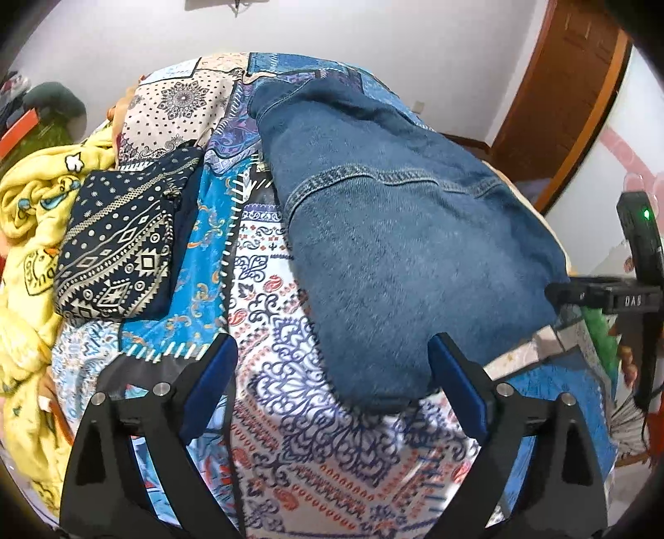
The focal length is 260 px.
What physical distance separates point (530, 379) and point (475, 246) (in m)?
0.123

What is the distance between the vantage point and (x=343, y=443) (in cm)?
15.6

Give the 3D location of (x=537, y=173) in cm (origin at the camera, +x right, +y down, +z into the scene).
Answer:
(153.4, -72.3, 134.7)

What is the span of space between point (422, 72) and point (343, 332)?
1752mm

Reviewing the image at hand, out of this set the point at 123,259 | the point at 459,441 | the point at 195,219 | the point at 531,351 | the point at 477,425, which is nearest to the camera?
the point at 477,425

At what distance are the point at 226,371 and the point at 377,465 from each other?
136 millimetres

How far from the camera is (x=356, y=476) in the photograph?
0.141 m

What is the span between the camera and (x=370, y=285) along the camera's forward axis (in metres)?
0.146

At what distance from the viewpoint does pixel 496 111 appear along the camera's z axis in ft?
4.923

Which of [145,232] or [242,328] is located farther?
[145,232]

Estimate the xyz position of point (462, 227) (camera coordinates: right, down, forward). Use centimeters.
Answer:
(9.8, -3.2, 17.2)

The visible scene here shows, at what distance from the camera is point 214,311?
20.7 centimetres

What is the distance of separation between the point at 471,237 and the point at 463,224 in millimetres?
13

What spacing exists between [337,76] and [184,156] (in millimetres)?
370

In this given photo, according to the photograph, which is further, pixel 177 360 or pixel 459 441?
pixel 177 360

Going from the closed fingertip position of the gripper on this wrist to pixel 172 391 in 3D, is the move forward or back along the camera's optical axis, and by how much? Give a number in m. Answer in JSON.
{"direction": "back", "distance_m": 0.065}

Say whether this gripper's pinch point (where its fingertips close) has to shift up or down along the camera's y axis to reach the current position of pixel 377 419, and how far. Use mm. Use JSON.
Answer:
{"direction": "down", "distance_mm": 78}

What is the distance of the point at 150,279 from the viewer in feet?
0.692

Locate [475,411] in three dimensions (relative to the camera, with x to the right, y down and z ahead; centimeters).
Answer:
(4.6, 4.6, 6.4)

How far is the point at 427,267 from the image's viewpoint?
0.487ft

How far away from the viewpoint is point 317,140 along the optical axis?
197 mm

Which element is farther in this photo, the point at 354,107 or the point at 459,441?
the point at 354,107

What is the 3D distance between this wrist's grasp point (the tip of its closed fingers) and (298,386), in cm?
7.7

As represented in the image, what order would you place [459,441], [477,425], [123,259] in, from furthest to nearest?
1. [123,259]
2. [459,441]
3. [477,425]

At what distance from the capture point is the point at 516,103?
1309 mm

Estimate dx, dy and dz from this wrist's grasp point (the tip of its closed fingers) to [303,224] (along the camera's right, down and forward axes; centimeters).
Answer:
(-2.0, -6.6, 4.1)

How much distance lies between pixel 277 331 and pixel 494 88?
7.432ft
